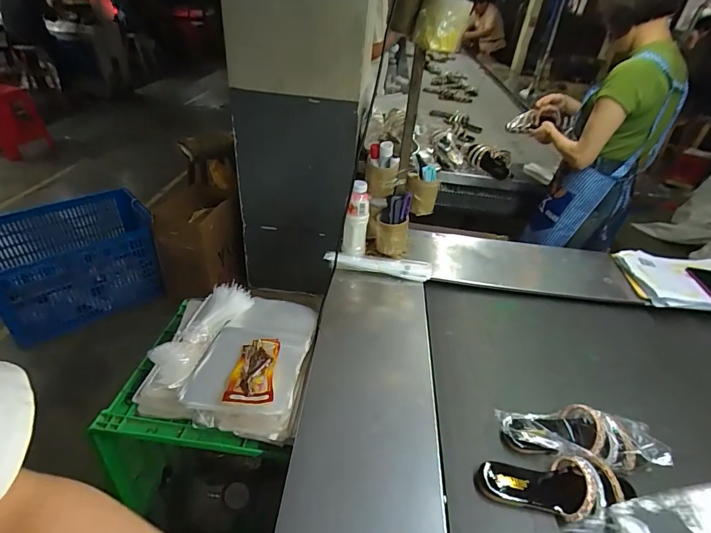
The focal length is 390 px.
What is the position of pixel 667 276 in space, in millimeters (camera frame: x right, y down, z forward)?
(868, 27, 1086)

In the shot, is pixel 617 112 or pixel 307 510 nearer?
pixel 307 510

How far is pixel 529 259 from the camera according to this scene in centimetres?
110.4

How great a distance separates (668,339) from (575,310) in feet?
0.685

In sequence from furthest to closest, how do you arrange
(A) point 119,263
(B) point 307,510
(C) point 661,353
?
(A) point 119,263, (C) point 661,353, (B) point 307,510

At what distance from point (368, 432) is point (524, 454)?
0.274 meters

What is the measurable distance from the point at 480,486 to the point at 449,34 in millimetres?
821

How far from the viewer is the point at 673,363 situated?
88.3cm

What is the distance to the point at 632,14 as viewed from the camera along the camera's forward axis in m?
1.146

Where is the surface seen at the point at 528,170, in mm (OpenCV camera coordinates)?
(730, -405, 1647)

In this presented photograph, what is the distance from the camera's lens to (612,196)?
1340mm

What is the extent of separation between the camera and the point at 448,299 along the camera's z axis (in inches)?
39.25

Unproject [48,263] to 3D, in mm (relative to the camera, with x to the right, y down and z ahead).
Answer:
(-1430, -14, 1819)

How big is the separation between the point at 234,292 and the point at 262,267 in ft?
3.432

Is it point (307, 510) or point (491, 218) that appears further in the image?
point (491, 218)

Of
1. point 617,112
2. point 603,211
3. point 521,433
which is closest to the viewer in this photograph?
point 521,433

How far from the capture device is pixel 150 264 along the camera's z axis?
6.545ft

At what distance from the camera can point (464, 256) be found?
111.6 cm

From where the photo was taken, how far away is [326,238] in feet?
6.112

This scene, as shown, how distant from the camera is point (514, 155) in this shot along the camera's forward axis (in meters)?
2.004

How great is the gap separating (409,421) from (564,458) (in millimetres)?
263

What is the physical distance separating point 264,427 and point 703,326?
111.8cm

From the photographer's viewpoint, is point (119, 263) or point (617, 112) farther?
point (119, 263)
